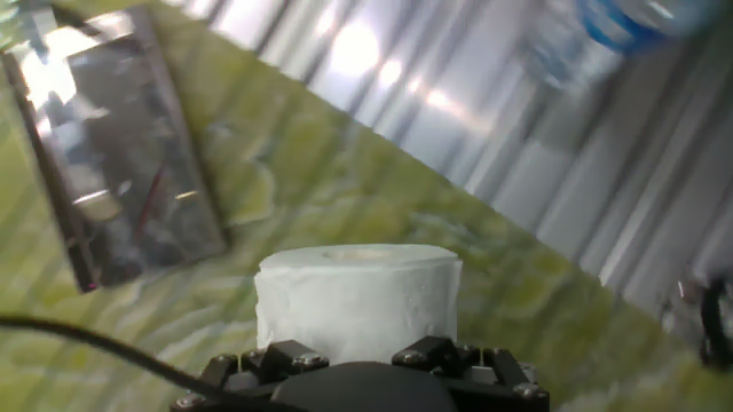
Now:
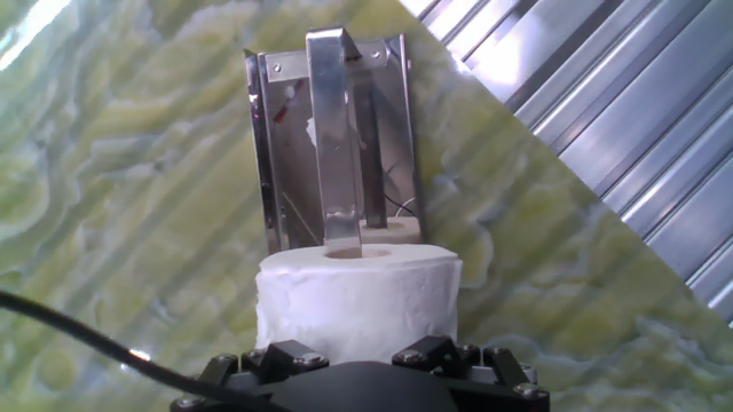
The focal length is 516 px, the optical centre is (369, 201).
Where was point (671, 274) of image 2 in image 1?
[429, 170]
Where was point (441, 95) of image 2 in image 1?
[198, 52]
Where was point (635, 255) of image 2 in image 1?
[396, 161]
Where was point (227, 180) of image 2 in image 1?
[10, 165]
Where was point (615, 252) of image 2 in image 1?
[379, 161]
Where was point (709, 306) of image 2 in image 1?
[467, 191]
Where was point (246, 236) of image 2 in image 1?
[39, 214]
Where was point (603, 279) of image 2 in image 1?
[373, 187]
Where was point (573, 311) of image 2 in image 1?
[354, 220]
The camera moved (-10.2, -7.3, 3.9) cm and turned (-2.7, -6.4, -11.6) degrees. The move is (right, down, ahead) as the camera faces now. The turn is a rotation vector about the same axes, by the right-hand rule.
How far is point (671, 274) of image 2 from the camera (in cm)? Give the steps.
In image 1: (429, 170)
Lens distortion: small
Corrected for the turn = (429, 170) rotated by (2.7, 6.4, 11.6) degrees = (496, 164)
Parallax in x = 496 - 671 = -175 px
Pixels from centre = 496 - 369 = 127 px
Depth = (focal length * move right - pixels from centre * move ahead) / parallax = (516 * (-10.2) - 127 * 3.9) / (-175) = (-5263.2 - 495.3) / (-175) = -5758.5 / (-175) = 32.9 cm
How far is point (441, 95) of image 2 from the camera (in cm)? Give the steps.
In image 1: (198, 52)
Lens distortion: small
Corrected for the turn = (198, 52) rotated by (2.7, 6.4, 11.6) degrees = (292, 4)
Parallax in x = 292 - 441 = -149 px
Pixels from centre = 292 - 369 = -77 px
Depth = (focal length * move right - pixels from centre * move ahead) / parallax = (516 * (-10.2) - (-77) * 3.9) / (-149) = (-5263.2 - (-300.3)) / (-149) = -4962.9 / (-149) = 33.3 cm
